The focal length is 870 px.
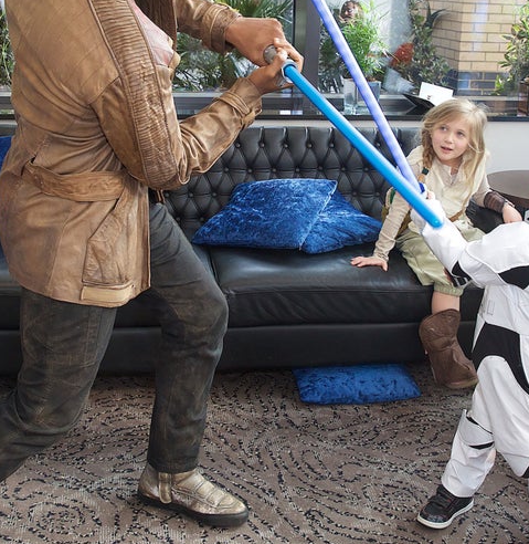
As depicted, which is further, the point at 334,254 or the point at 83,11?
the point at 334,254

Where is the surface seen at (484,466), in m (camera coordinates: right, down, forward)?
(0.58, 0.51, 2.34)

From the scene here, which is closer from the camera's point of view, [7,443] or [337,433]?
[7,443]

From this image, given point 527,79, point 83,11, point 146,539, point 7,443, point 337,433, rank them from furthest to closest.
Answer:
1. point 527,79
2. point 337,433
3. point 146,539
4. point 7,443
5. point 83,11

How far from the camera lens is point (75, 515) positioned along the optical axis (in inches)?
94.5

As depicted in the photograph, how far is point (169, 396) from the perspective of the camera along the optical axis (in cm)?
230

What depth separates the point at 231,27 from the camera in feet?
6.92

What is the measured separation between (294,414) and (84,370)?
123 centimetres

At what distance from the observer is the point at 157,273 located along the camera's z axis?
2089 mm

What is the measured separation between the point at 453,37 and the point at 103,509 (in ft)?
9.83

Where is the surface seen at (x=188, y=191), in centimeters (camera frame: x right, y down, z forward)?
(-32, -34, 368)

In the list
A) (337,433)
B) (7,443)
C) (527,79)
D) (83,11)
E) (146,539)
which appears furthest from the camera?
(527,79)

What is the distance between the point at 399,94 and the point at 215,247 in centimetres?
150

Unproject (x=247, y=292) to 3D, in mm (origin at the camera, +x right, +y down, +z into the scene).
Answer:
(-57, 69, 3015)

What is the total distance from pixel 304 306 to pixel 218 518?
92cm

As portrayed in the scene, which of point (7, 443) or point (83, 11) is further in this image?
point (7, 443)

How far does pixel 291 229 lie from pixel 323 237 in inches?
5.1

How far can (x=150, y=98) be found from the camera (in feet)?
5.41

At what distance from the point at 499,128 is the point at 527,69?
1.72ft

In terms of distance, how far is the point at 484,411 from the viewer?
7.34ft

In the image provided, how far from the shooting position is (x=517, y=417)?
217cm

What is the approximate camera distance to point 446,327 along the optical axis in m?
3.06

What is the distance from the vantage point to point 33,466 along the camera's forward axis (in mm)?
2635
